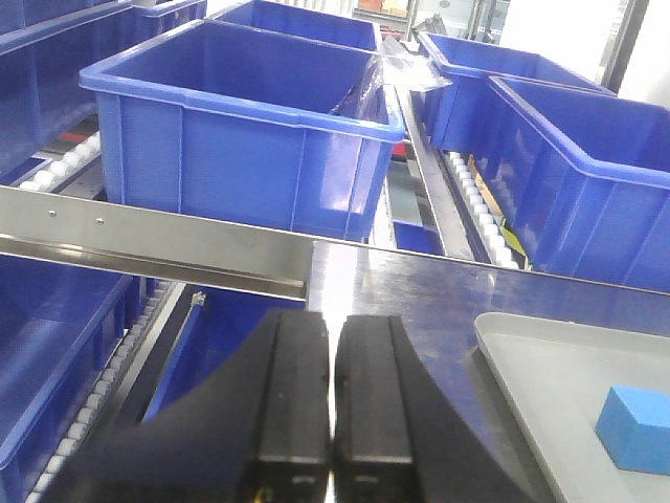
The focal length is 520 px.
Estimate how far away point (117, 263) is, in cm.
61.8
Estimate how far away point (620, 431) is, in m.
0.324
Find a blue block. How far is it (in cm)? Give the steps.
Position in the image: (635, 425)
Opposite edges: (632, 388), (632, 471)
Size in pixels = 471 - 388 = 83 px
True size ≈ 5.0 cm
Distance = focal length * true size / size in pixels = 520 * 5.0 / 83 = 31.3 cm
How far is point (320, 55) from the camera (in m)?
1.018
